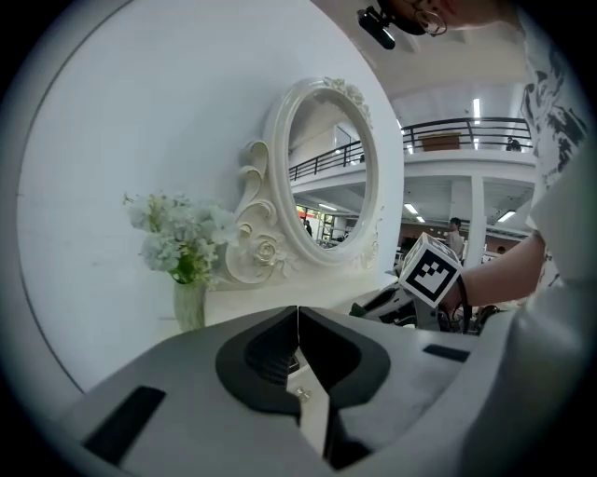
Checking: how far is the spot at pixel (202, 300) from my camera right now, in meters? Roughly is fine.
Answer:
Approx. 0.23 meters.
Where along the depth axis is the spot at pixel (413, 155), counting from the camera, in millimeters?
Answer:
Approx. 2171 millimeters.
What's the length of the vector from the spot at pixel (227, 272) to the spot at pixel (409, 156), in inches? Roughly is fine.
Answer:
Approx. 143 inches.
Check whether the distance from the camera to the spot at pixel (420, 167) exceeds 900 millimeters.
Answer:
Yes.
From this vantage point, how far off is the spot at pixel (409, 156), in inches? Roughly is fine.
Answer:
Approx. 88 inches.
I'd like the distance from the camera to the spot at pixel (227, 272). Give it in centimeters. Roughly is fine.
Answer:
Approx. 27 centimeters.
